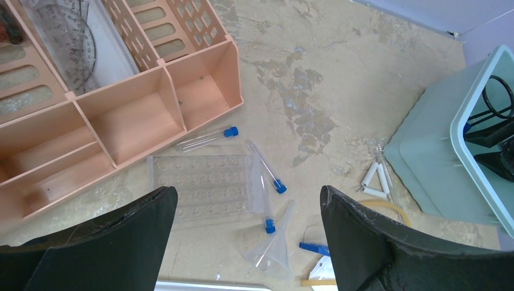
Prompt: Need the left-right offset of the peach organizer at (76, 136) wrt the fingertips.
A: 0.185 meters right
B: 0.185 meters left
Response: B

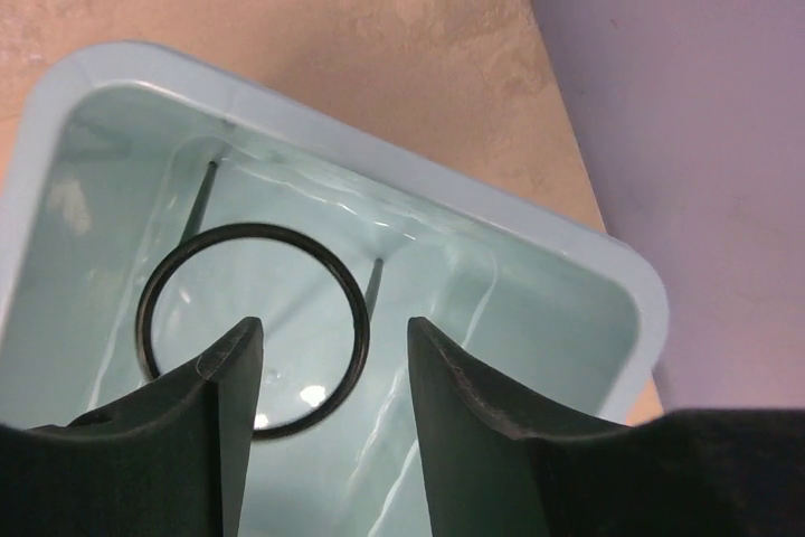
Prompt: Need the left-right offset of the teal bin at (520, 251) wrt the fingertips.
A: 0.063 meters right
B: 0.063 meters left
Response: A

